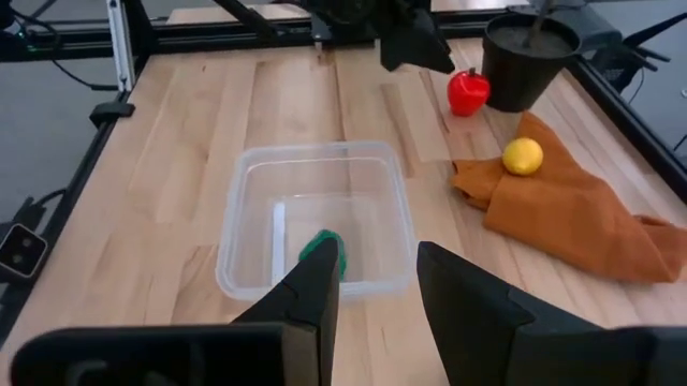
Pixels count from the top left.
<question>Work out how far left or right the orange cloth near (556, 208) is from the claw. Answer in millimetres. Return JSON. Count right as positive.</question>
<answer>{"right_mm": 212}</answer>
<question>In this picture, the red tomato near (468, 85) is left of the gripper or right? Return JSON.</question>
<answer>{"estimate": "right"}</answer>
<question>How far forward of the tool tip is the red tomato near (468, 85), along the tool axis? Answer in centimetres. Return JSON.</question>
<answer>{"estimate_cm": 40.2}</answer>
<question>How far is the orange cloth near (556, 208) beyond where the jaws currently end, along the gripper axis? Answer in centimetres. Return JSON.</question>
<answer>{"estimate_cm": 23.7}</answer>
